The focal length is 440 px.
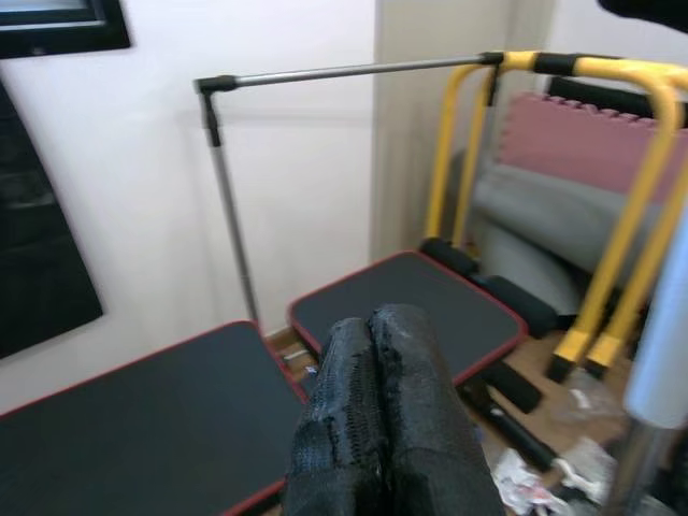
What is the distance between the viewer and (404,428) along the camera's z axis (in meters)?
0.07

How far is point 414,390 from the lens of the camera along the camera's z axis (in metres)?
0.07

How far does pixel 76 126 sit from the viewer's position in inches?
28.18

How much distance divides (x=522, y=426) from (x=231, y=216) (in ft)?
2.56

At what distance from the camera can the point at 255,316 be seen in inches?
36.75

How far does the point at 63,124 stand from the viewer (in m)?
0.70

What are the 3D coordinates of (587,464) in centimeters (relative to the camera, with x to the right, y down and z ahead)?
(50.9, 44.3, 93.1)

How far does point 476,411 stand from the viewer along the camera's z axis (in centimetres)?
104.0

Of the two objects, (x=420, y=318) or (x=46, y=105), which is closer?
(x=420, y=318)

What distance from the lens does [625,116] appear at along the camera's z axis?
1215mm

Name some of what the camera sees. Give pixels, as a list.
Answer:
- pole (656,356)

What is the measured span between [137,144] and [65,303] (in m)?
0.32

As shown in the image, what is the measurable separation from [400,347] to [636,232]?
1.21 m

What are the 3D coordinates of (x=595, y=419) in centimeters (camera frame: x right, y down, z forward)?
(57.9, 38.3, 102.6)

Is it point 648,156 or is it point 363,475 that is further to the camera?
point 648,156

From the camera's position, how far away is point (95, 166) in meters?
0.76

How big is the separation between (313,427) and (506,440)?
105.6 cm

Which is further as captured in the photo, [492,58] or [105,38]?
[492,58]
